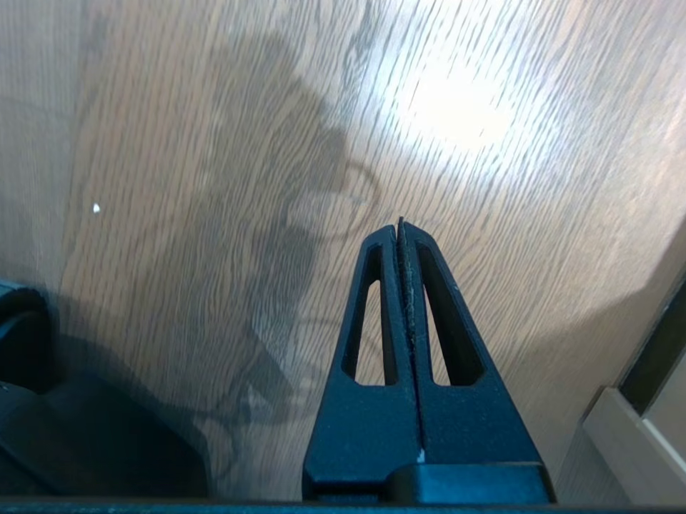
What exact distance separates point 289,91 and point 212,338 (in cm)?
27.3

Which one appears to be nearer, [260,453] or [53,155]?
[53,155]

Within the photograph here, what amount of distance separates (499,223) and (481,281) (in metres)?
0.065

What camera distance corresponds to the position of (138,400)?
539 mm

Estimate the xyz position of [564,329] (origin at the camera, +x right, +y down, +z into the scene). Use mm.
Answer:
(242, 79, 493)

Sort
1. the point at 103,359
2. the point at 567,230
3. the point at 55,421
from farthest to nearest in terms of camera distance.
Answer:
the point at 103,359, the point at 567,230, the point at 55,421

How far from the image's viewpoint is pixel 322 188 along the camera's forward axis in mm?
453

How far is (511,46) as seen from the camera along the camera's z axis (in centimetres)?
40.7

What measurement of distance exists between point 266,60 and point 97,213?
0.750 feet

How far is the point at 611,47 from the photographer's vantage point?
404 millimetres

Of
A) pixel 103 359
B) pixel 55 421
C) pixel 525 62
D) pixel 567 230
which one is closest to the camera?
pixel 55 421

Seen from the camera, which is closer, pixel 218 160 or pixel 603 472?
pixel 218 160

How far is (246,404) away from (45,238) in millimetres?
276

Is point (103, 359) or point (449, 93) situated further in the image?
point (103, 359)

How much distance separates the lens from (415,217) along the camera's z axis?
46.0cm

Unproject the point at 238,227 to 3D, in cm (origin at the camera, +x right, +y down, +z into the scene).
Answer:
(-10.6, -3.1, 46.8)

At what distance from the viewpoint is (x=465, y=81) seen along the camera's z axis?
41.8 centimetres

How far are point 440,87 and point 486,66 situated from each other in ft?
0.147

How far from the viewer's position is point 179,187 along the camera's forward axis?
0.457 meters

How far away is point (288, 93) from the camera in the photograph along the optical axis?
0.426 m

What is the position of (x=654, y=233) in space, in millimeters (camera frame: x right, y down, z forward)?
(320, -25, 456)

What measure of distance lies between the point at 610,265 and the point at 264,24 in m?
0.415

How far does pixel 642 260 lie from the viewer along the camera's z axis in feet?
1.526
